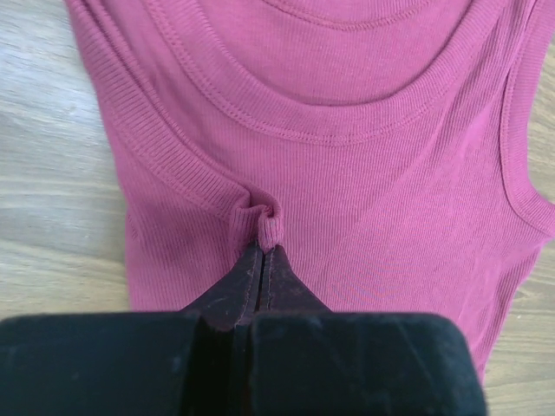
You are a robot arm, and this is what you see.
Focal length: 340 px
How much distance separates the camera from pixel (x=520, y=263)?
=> 25.0 centimetres
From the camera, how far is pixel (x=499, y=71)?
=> 19.0 centimetres
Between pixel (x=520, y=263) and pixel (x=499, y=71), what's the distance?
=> 14.3 centimetres
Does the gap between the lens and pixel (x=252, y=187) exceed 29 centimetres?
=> no
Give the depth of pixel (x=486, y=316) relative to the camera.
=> 25.7 centimetres
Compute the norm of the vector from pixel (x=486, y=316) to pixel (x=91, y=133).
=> 28.7 centimetres
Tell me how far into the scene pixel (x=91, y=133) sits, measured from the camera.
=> 14.1 centimetres
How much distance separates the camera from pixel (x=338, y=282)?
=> 20.5 centimetres
